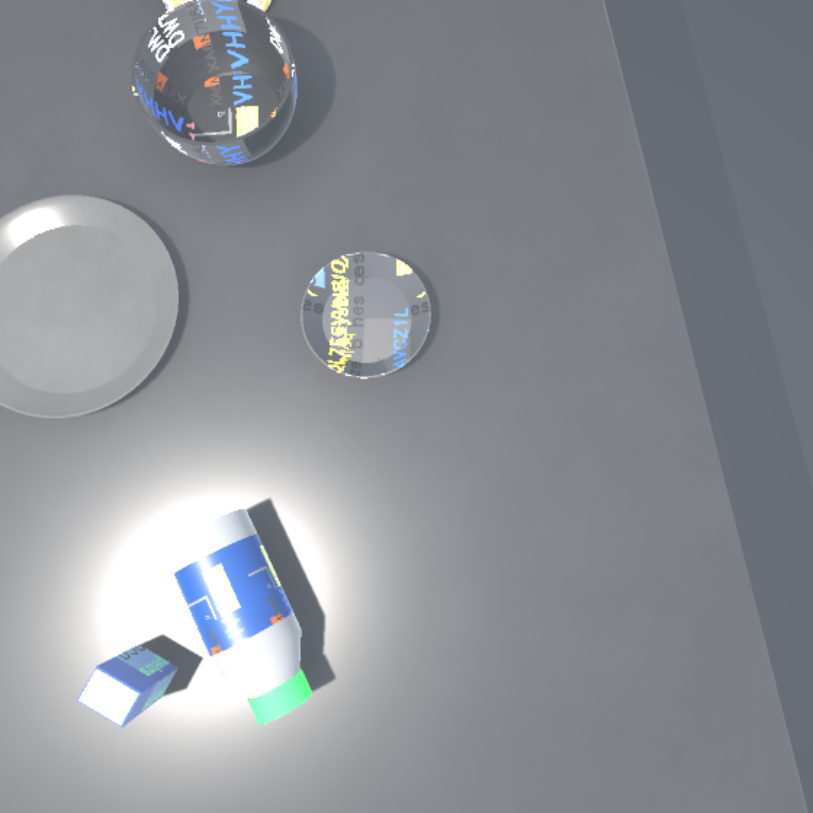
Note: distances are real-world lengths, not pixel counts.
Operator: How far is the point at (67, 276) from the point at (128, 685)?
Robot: 9.3 inches
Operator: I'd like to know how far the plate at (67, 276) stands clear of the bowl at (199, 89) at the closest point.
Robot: 1.8 inches
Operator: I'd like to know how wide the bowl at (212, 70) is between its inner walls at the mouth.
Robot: 3.4 inches
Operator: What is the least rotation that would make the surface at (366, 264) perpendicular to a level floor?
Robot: 43 deg
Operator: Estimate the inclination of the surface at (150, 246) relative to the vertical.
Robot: 61 deg
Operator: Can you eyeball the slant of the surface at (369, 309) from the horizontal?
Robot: 0 deg
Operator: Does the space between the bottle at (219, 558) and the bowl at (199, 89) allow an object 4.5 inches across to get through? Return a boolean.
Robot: true
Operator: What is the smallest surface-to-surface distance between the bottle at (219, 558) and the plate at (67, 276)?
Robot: 3.5 inches
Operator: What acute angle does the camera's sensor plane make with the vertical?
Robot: 82 deg
